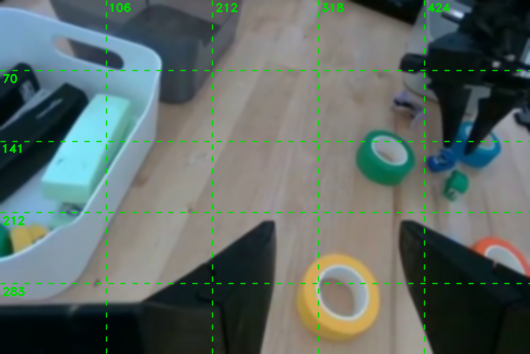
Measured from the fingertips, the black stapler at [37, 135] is 26.2 cm away.
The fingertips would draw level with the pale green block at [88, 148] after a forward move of 13.2 cm.
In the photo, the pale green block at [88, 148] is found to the left of the gripper.
